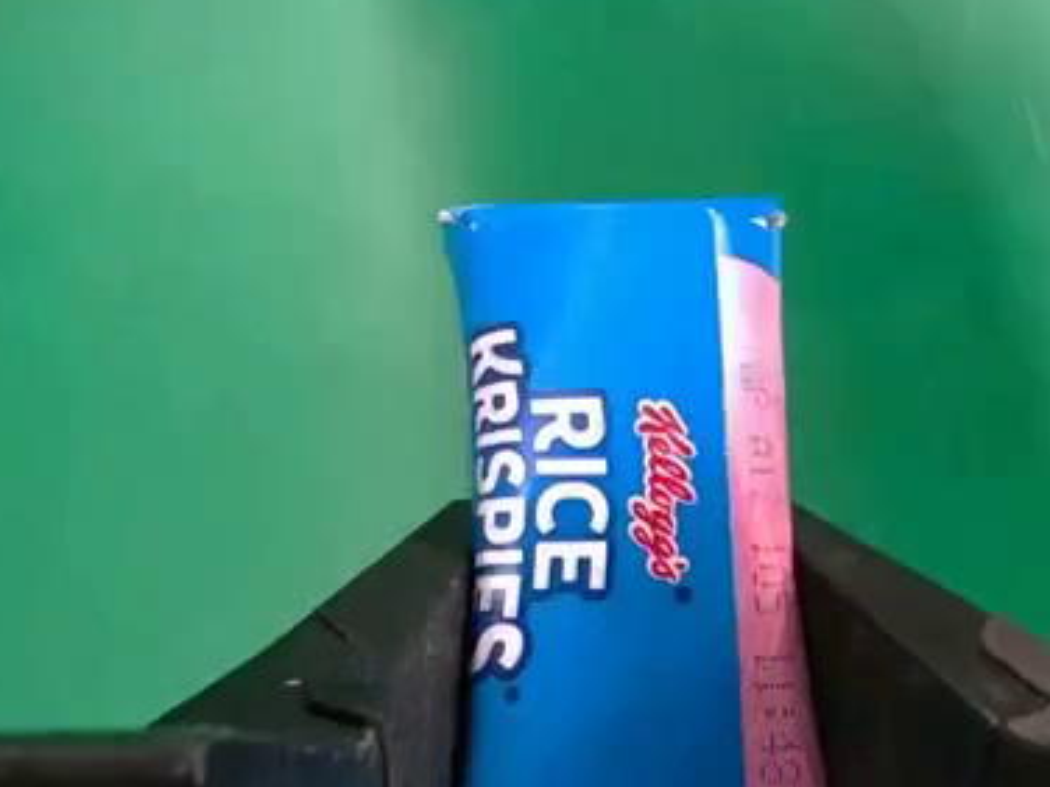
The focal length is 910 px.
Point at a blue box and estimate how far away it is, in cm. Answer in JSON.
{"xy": [632, 526], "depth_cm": 8.5}
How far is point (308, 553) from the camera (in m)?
0.26
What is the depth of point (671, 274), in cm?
9.6
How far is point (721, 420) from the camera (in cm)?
9.0
